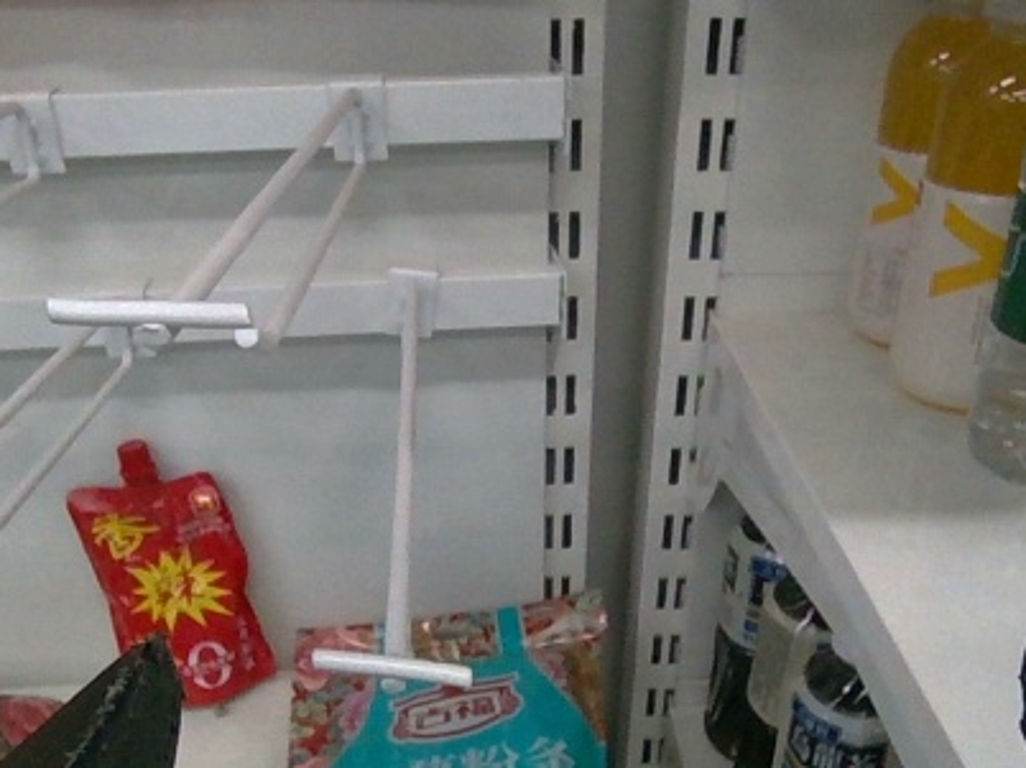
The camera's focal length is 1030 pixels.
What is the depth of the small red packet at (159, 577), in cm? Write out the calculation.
Real size ≈ 8.8 cm
Opposite edges: (108, 596), (245, 546)
Apparent size = √((245 - 108)² + (596 - 546)²) = 146 px
Depth = focal length · real size / apparent size = 1030 · 8.8 / 146 = 62.1 cm
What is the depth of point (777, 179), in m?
0.545
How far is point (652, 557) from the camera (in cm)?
67.0
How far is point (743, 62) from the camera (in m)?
0.515
